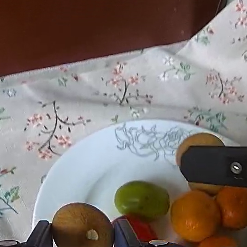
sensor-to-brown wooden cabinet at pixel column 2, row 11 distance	25.1 cm.
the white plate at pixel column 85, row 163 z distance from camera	24.2 cm.
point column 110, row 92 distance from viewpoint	32.6 cm.
